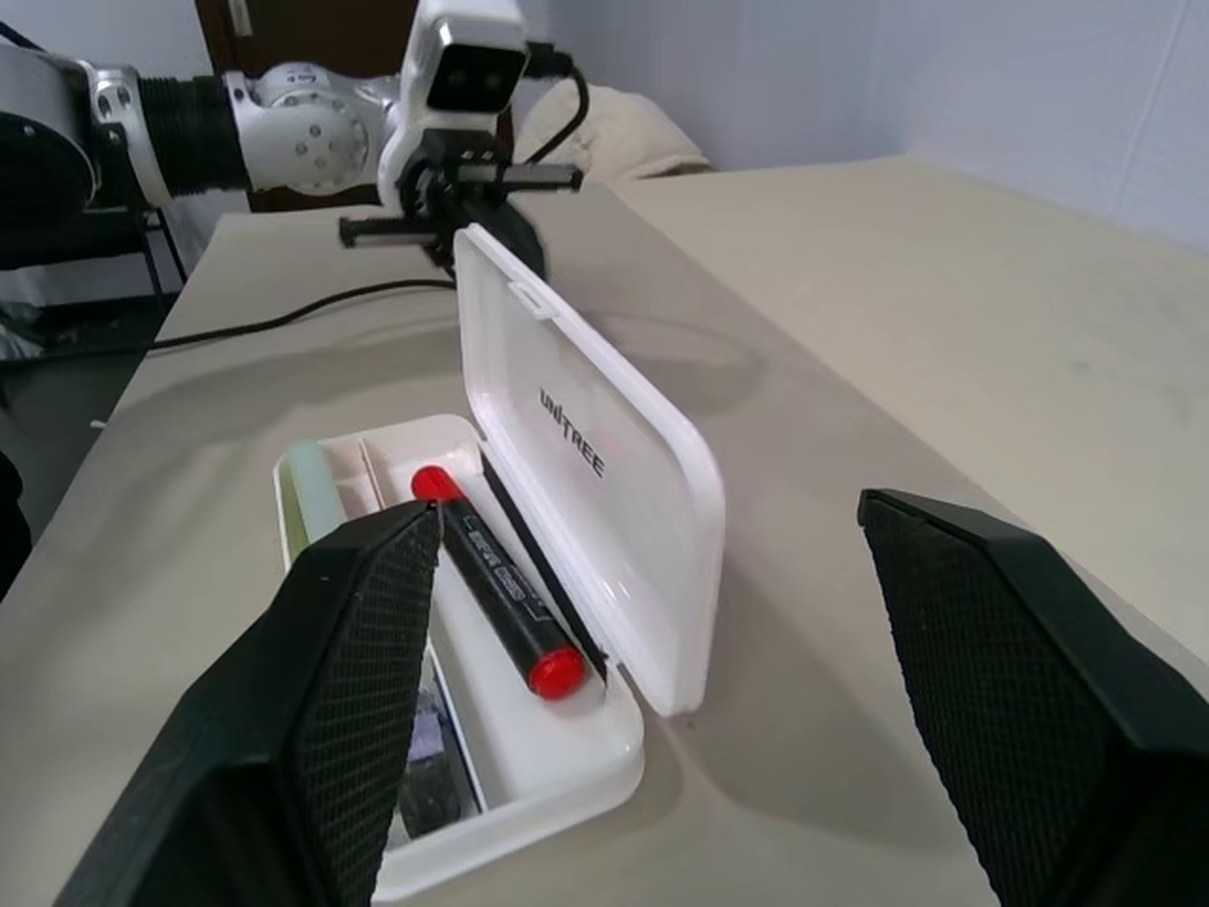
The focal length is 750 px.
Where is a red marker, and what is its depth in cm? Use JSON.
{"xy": [548, 660], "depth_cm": 22.0}
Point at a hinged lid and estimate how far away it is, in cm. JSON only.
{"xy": [611, 477], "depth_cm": 21.5}
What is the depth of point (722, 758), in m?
0.20
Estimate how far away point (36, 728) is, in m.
0.22
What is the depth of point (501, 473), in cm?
30.1
